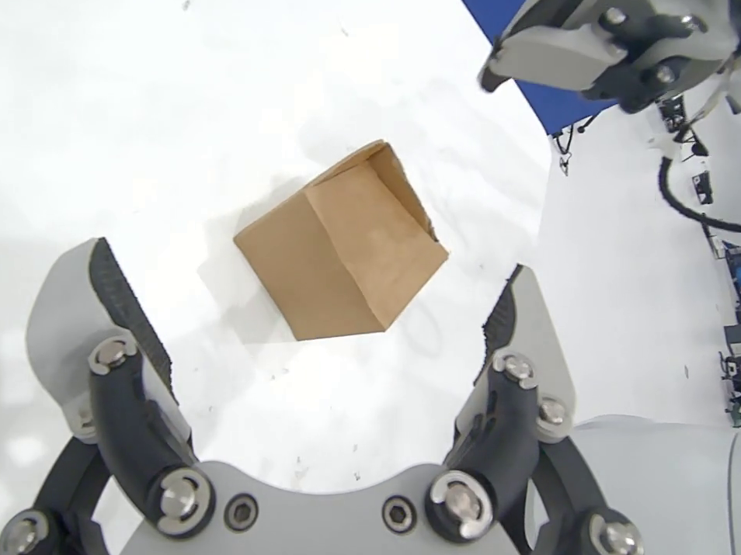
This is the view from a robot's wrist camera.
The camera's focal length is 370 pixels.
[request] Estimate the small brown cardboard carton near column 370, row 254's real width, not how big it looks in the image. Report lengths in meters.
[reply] 0.108m
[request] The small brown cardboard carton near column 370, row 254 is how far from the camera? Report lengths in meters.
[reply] 0.196m
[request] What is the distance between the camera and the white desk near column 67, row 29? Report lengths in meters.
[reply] 0.204m
